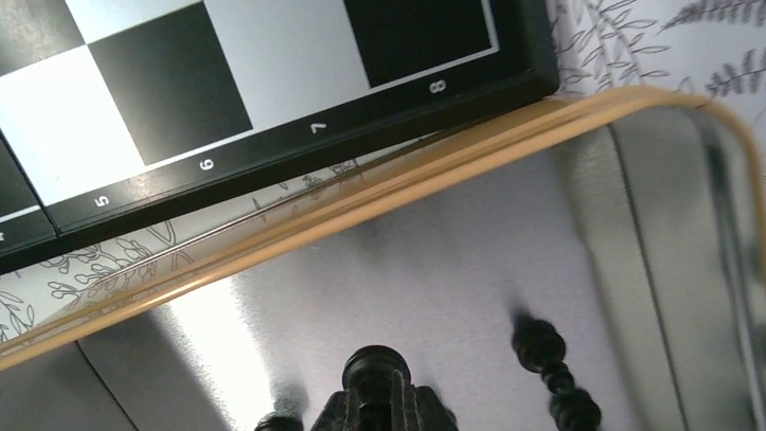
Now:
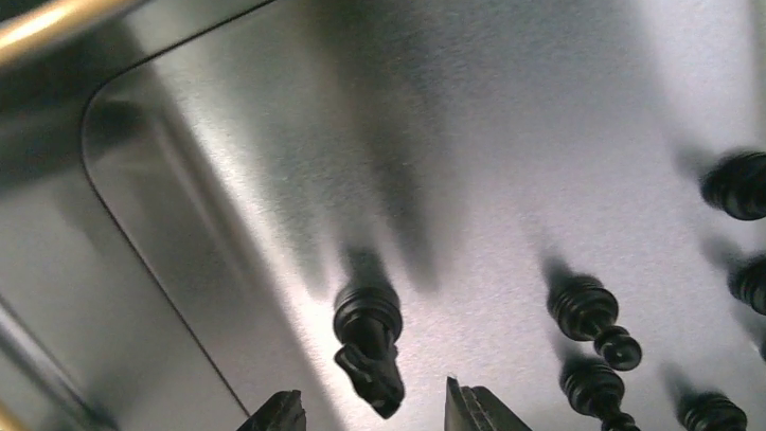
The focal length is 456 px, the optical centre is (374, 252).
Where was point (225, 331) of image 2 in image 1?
out of view
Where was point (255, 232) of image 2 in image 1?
[196, 385]
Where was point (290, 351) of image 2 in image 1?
out of view
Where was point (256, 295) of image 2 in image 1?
[198, 426]
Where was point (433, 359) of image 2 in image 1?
out of view
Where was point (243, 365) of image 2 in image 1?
out of view
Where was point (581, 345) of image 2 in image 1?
out of view
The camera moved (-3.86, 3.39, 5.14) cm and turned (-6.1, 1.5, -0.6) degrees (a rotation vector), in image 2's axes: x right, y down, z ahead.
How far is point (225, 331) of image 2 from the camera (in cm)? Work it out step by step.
Match in image 1: out of view, so can't triangulate
Depth by eye ≈ 12.2 cm
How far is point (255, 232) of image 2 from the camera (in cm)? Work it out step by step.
Match in image 1: (196, 385)
Lens distortion: small
With the camera's turn undone = (196, 385) rotated by (6.1, -1.5, 0.6) degrees = (186, 333)
Parallax in y = 333 - 232 = 101 px
Pixels from centre = 333 - 252 = 81 px
Depth = (focal length · move down - pixels from centre · move ahead) / parallax = (456 · 3.39 - 81 · 5.14) / 101 = (1545.84 - 416.34) / 101 = 1129.5 / 101 = 11.2 cm
